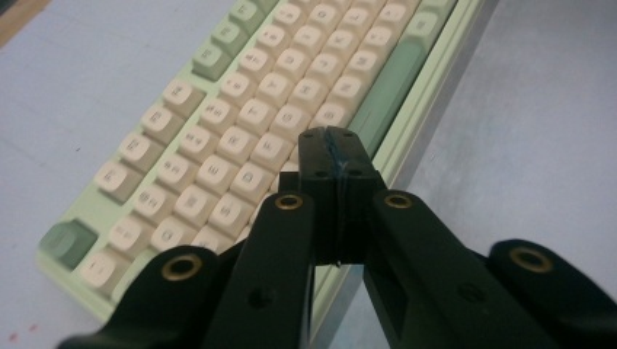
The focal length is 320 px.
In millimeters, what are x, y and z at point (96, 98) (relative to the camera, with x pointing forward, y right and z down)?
(244, -165, -60)

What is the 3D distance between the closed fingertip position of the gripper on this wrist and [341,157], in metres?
0.012

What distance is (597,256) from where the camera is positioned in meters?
0.138

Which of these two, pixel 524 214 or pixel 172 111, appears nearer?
pixel 524 214

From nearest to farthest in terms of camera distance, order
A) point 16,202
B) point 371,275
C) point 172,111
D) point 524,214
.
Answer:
point 371,275 → point 524,214 → point 172,111 → point 16,202

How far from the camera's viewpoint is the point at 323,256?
0.089 meters

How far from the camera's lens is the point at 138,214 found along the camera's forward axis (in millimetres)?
154

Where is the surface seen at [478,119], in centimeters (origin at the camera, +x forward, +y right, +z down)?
(17.5, 9.4, -3.1)

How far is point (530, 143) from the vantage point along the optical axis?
0.539 ft

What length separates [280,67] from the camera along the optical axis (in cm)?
17.7

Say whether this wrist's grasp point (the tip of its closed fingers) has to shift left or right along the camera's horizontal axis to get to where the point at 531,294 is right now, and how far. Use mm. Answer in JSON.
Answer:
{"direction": "right", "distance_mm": 34}

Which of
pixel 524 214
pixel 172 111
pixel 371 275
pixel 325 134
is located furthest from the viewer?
pixel 172 111

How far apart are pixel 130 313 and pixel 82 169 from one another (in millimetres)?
211

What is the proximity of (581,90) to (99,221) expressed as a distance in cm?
26.5

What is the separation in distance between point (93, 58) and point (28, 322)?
202mm

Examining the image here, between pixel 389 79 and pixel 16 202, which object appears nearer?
pixel 389 79

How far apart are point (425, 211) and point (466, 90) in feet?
0.457

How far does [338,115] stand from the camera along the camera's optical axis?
159 mm

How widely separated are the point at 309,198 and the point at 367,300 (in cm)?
9.1

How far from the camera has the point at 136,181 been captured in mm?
164

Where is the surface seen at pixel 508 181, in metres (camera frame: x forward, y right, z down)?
(0.159, 0.101, 0.003)

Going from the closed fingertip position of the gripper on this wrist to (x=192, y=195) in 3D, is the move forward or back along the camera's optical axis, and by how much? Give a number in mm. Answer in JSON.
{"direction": "forward", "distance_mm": 47}

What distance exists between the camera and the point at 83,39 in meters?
0.278

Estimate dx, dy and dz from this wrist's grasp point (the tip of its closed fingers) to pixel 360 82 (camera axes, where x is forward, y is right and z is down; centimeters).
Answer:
(5.7, 2.2, -4.4)

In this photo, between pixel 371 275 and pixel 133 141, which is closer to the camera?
pixel 371 275

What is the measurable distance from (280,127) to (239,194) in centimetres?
4.0

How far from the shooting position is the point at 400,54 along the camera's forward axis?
0.169 metres
